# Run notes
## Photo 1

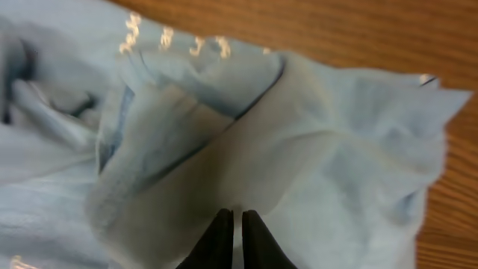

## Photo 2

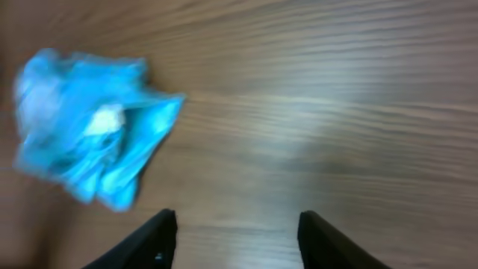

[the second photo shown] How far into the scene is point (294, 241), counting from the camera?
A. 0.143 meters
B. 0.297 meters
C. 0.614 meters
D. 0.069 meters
B

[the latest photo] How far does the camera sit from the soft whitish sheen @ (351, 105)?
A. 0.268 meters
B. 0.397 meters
A

